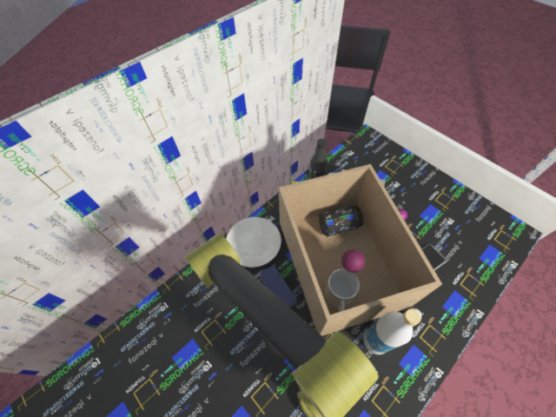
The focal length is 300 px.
**Question:** Distance of the bottle at (x=318, y=161) relative to the mug at (x=341, y=287)?
**Answer:** Approximately 425 millimeters

**Question:** Distance of the block at (x=278, y=286) relative to the plate at (x=254, y=241)?
**Answer:** Approximately 195 millimeters

**Question:** Distance of the surface at (x=131, y=252) relative to the surface at (x=281, y=192)?
**Answer:** Approximately 644 millimeters

**Question:** Distance of the surface at (x=231, y=264) relative to the surface at (x=336, y=271)?
**Answer:** Approximately 416 millimeters

**Question:** Distance of the surface at (x=161, y=326) relative to the surface at (x=290, y=301)?
**Answer:** Approximately 398 millimeters

**Question:** distance camera the block at (x=278, y=286)
**Answer:** Approximately 930 millimeters

